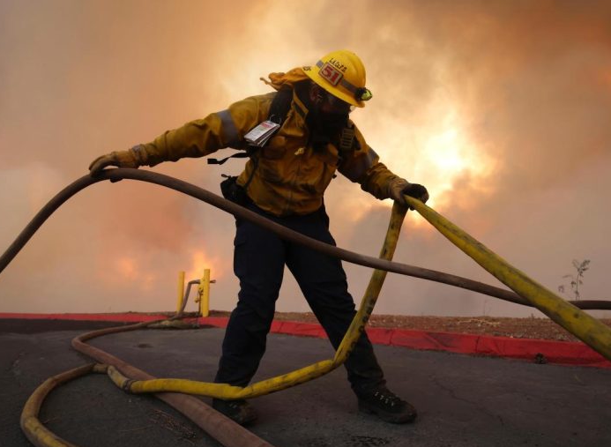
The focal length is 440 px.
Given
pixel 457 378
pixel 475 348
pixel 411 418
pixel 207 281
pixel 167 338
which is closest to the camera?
pixel 411 418

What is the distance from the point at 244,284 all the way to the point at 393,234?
0.83 metres

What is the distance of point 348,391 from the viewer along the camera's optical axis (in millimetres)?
2735

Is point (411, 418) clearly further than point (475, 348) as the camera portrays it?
No

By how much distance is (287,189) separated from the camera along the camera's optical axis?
238 cm

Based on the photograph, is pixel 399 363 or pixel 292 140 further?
pixel 399 363

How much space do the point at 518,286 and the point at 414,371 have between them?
7.07 feet

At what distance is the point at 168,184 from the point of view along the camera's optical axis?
1.97m

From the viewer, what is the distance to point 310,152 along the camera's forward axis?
2386 mm

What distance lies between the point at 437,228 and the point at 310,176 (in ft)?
3.03

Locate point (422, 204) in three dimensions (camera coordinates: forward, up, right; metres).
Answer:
(1.97, 0.09, 0.53)

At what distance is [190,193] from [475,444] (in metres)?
1.64

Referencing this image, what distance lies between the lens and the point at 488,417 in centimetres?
221

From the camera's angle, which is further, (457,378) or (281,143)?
(457,378)

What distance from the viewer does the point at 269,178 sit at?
2.38 meters

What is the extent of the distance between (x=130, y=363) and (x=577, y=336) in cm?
322

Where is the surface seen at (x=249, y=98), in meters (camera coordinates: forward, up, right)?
(2.40, 0.70, -0.31)

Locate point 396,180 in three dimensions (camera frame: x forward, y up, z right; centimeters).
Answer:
(238, 24, 49)

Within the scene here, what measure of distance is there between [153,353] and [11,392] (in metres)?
1.47

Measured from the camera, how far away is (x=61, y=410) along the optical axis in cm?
220

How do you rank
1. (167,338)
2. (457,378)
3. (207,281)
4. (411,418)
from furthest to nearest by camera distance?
(207,281) → (167,338) → (457,378) → (411,418)

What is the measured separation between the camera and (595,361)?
3315 millimetres

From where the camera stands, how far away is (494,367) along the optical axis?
332cm
